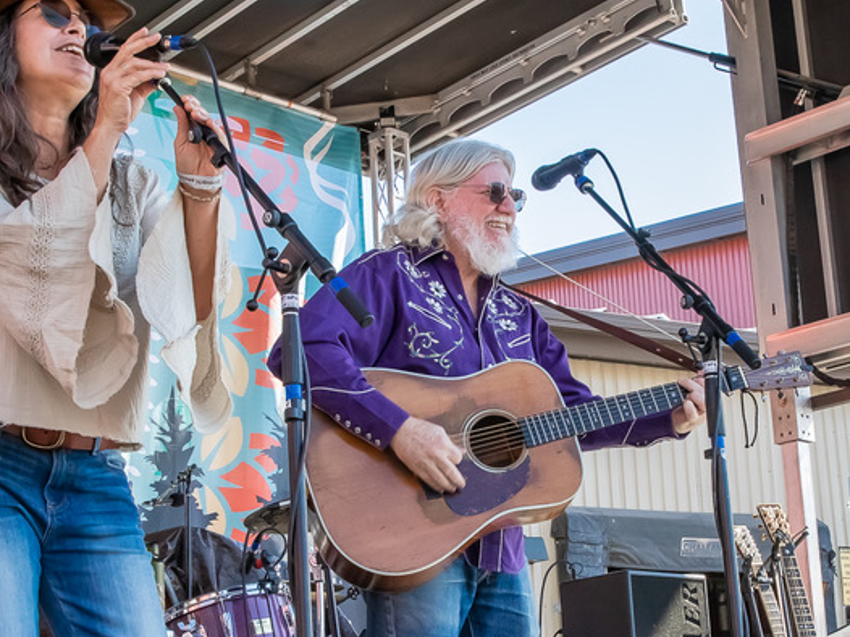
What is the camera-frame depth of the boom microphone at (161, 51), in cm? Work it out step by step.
Opposite edges: (84, 43), (200, 46)
Real size across the line of sight ≈ 18.0 cm
Apparent size = √((200 - 84)² + (46 - 43)²) = 116 px
Focal length ≈ 1450 px
Distance from the camera = focal length × real size / apparent size = 1450 × 18.0 / 116 = 225.0 cm
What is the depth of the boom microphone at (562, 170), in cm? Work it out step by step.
Opposite edges: (531, 178), (601, 151)
Real size across the line of sight ≈ 17.3 cm
Apparent size = √((601 - 531)² + (178 - 151)²) = 75 px
Distance from the camera = focal length × real size / apparent size = 1450 × 17.3 / 75 = 334.5 cm
